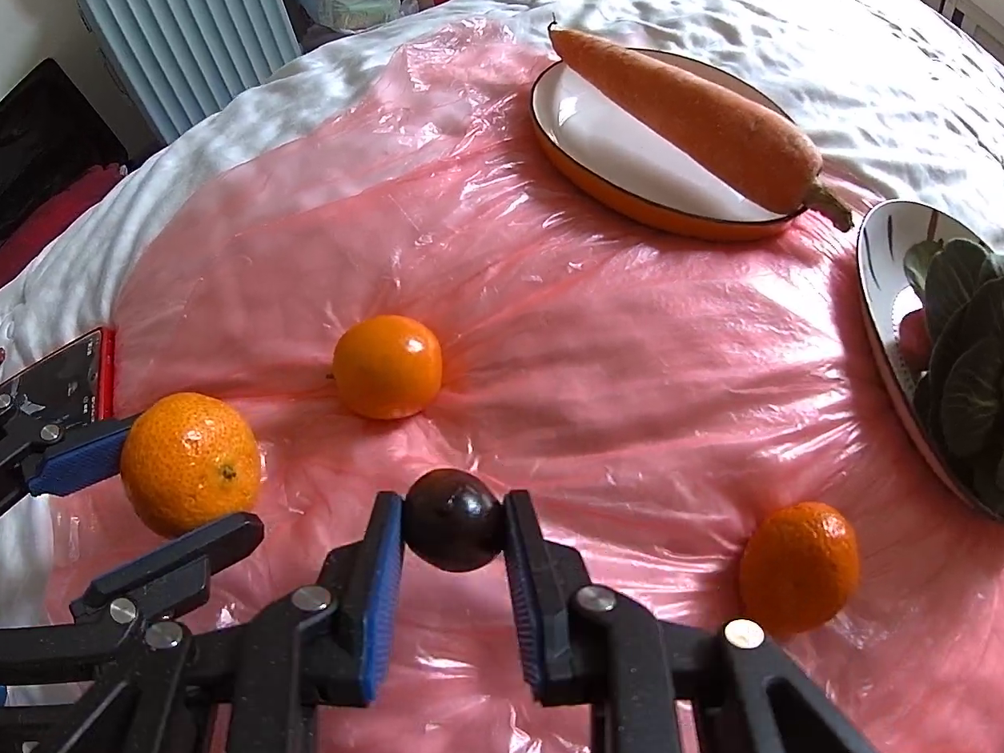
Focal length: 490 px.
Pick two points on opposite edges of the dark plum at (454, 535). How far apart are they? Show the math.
Real span ~ 2.6 cm
Edge pixels: (454, 469), (454, 572)
Span in pixels = 572 - 469 = 103 px
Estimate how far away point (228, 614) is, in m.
0.15
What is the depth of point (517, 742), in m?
0.12
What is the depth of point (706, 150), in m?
0.20
